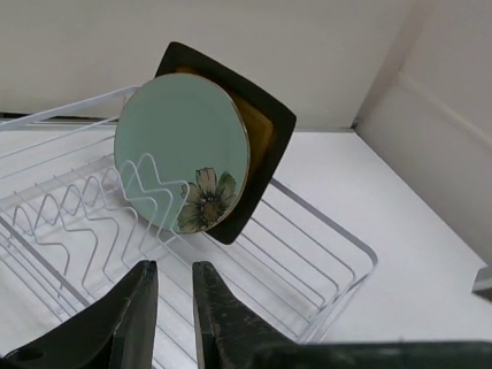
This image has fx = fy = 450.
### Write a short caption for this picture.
Gripper facing plates in a wire rack

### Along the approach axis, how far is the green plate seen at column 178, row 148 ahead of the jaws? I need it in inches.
13.0

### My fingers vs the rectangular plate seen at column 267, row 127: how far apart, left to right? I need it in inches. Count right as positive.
3.6

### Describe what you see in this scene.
A white wire dish rack sits on a white surface against a pale wall. A round, pale green plate and a dark, square-cornered plate stand together in it, and the black fingers of a gripper reach in from the bottom.

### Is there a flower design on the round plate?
Yes, there is a flower near its lower edge.

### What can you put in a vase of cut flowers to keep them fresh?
Clean, fresh water

